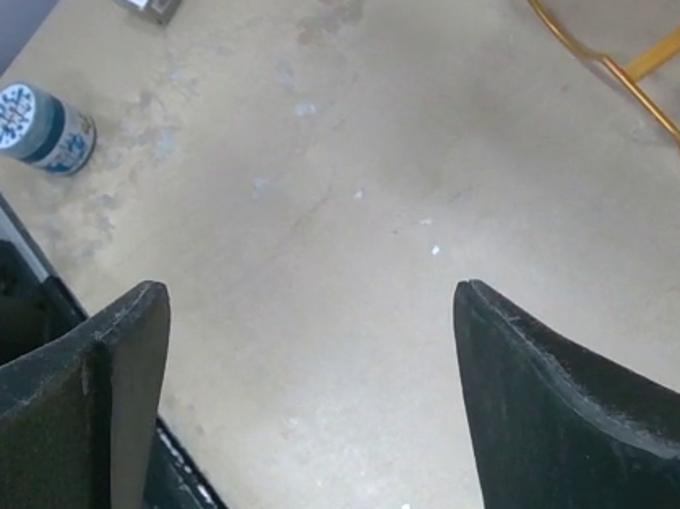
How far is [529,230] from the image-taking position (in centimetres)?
45.3

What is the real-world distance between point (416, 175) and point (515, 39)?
116 mm

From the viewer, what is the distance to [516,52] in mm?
482

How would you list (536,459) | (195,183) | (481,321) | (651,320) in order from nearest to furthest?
(536,459)
(481,321)
(651,320)
(195,183)

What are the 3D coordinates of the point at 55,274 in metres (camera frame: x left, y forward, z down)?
(0.251, 0.616, 0.018)

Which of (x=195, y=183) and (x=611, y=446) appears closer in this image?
(x=611, y=446)

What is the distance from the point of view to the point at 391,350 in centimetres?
47.4

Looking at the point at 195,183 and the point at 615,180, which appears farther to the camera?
the point at 195,183

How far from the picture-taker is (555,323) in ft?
1.430

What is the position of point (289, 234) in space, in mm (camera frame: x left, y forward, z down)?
(38, 526, -16)

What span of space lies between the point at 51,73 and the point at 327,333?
15.73 inches

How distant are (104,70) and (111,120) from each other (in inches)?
2.18

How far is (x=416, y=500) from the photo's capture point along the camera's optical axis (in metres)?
0.449

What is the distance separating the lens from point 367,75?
1.726 ft

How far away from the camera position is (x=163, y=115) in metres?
0.602

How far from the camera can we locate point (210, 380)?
52.7 centimetres

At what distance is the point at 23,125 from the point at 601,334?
1.533ft

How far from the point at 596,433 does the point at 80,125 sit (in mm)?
606

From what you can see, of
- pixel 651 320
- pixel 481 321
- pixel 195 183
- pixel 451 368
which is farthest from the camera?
pixel 195 183

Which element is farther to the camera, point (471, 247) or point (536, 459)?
point (471, 247)

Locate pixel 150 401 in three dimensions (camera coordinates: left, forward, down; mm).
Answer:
(36, 132, 27)

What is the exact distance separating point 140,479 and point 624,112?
404mm

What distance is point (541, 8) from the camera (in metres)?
0.476
